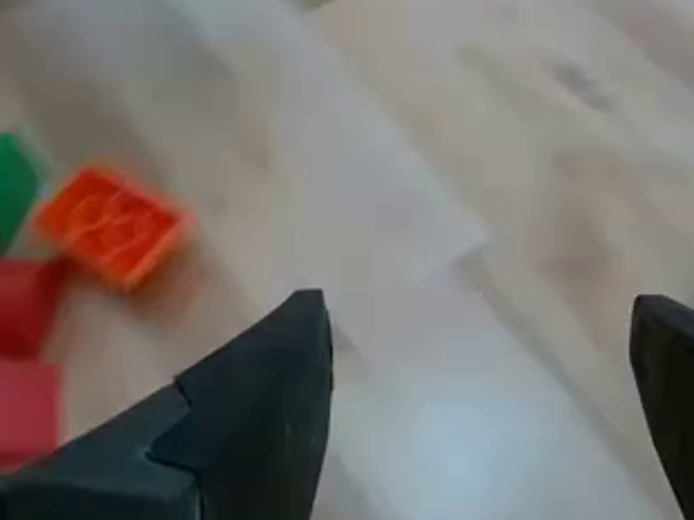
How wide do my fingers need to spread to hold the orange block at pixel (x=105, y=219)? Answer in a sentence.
The width of the orange block at pixel (x=105, y=219) is 34 mm.

